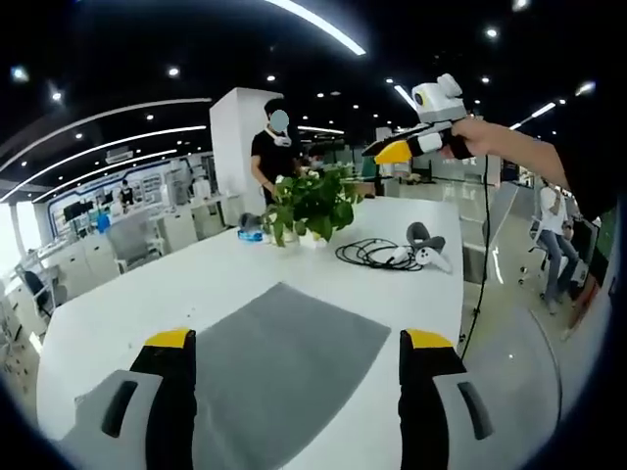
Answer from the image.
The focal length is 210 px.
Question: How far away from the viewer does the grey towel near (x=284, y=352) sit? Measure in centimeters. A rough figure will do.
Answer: 36 cm

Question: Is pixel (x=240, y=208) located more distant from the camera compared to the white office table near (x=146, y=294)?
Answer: yes

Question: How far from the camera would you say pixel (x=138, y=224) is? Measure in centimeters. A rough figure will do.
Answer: 180 cm

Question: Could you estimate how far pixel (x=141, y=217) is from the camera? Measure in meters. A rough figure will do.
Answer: 1.86 m

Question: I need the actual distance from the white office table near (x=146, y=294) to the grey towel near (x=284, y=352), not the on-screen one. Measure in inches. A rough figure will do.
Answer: 22 in

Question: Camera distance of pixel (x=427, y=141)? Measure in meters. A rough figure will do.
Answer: 0.22 m

